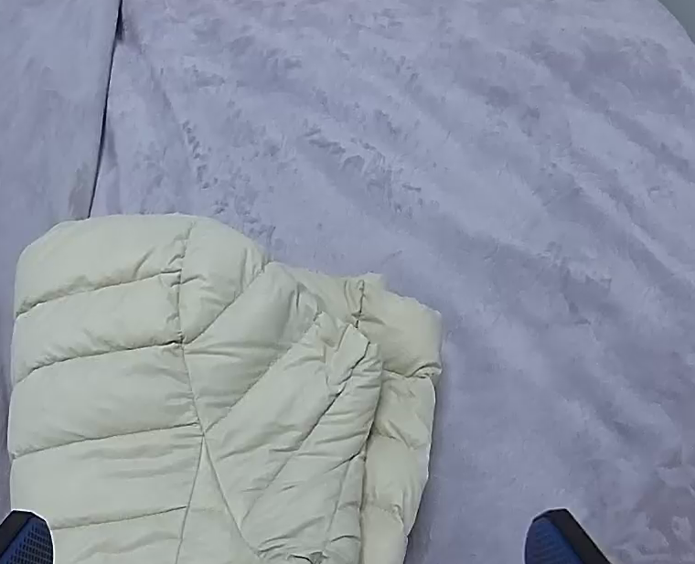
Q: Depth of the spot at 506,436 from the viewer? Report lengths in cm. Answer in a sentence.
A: It's 36.0cm away.
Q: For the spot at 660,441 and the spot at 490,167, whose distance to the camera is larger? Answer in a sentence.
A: The spot at 490,167 is the more distant one.
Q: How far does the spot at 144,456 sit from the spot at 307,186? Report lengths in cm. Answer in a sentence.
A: That's roughly 25.4cm.
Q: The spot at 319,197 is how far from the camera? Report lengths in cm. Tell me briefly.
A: About 45.7cm.
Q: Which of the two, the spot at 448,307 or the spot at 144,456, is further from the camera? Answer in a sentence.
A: The spot at 448,307 is further away.
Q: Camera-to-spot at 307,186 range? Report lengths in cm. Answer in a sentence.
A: Its depth is about 46.4cm.
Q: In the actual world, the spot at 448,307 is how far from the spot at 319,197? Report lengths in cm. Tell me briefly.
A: About 13.9cm, straight-line.
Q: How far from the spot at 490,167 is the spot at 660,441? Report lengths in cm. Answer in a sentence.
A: The distance is about 26.3cm.
